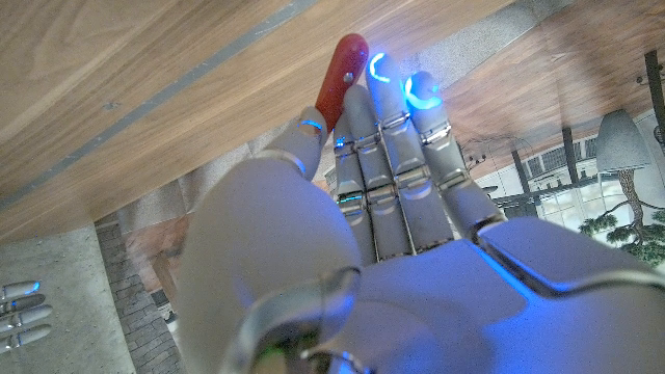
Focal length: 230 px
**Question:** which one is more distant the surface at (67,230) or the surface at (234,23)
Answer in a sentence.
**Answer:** Of the two, the surface at (67,230) and the surface at (234,23), the farther is the surface at (67,230).

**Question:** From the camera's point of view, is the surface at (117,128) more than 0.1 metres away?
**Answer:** yes

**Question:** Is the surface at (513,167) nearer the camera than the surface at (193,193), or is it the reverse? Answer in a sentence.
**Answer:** Between the surface at (193,193) and the surface at (513,167), the nearer to the camera turns out to be the surface at (513,167).

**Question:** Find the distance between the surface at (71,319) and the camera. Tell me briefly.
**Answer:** The camera depth at the surface at (71,319) is 0.641 metres.

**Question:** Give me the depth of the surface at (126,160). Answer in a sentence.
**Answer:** The range from the camera to the surface at (126,160) is 0.415 metres.

